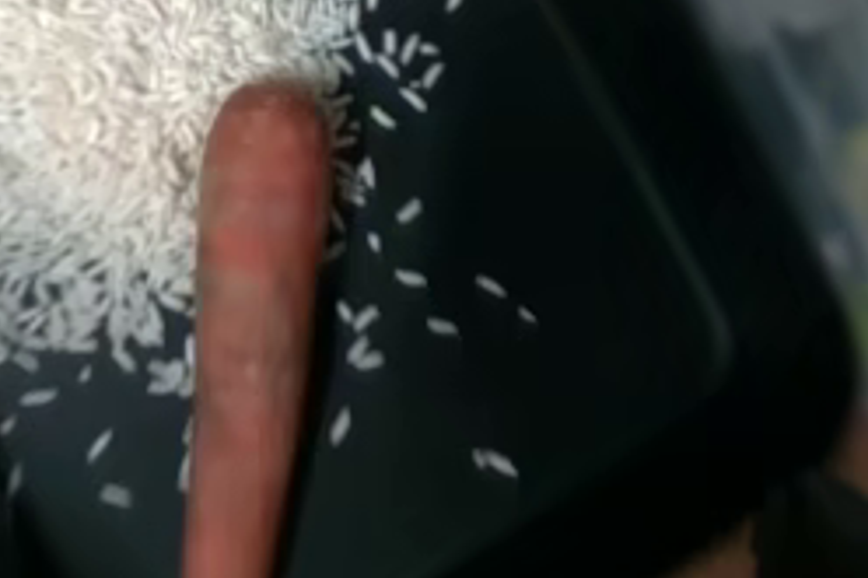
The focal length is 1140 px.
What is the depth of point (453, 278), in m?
0.257
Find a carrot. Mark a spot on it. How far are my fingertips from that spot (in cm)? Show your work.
Where the fingertips would meet: pixel (369, 533), depth ≈ 9.5 cm
Carrot: pixel (267, 169), depth ≈ 22.3 cm
Forward = object depth - fingertip depth = 22.3 - 9.5 = 12.8 cm
Right of the fingertips ≈ -2.1 cm
Down from the fingertips ≈ -2.6 cm
Straight-line distance = sqrt(forward^2 + right^2 + down^2) = sqrt(12.8^2 + (-2.1)^2 + (-2.6)^2) = 13.2 cm
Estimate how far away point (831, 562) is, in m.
0.078
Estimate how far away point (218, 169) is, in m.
0.227
